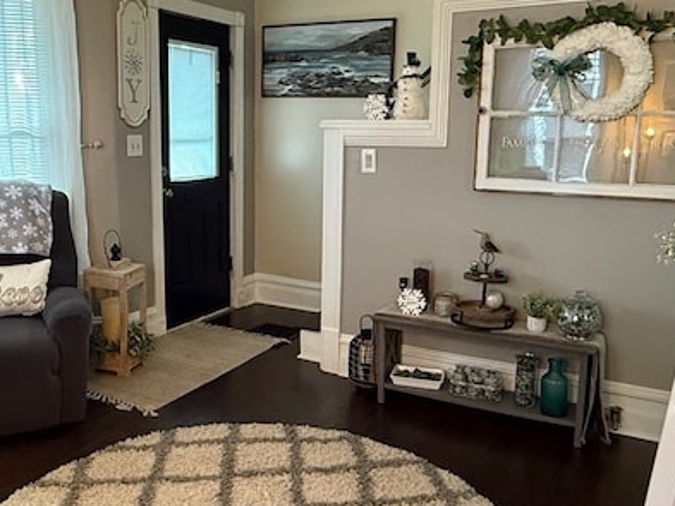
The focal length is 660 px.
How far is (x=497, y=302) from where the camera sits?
3.22 meters

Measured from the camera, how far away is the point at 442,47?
324cm

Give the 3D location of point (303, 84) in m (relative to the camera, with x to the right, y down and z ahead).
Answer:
(-0.25, -1.21, 4.73)

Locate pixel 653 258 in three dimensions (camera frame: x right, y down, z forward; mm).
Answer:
(1360, 20, 3033)

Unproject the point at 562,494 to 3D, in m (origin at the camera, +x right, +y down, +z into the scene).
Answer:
(0.83, 0.90, 2.60)

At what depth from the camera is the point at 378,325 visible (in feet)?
10.8

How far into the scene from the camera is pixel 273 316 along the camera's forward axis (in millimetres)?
4809

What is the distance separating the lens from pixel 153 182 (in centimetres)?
405

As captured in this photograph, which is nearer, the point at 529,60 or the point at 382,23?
the point at 529,60

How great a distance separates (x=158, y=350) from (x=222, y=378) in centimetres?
60

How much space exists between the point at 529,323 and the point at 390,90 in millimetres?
1999

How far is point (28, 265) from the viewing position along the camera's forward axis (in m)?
3.06

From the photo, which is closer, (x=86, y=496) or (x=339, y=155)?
(x=86, y=496)

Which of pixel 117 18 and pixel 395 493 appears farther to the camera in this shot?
pixel 117 18

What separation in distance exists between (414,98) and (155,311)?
6.83 ft

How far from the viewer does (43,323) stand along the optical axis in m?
2.87

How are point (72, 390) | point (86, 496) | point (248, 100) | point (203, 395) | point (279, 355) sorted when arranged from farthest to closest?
point (248, 100) → point (279, 355) → point (203, 395) → point (72, 390) → point (86, 496)

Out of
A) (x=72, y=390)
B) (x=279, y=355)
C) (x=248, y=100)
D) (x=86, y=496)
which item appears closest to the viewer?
(x=86, y=496)

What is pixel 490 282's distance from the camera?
129 inches

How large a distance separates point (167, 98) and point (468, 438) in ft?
8.83

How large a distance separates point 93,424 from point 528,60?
2569 mm

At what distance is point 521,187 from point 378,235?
0.76 metres

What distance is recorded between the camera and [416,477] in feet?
8.56
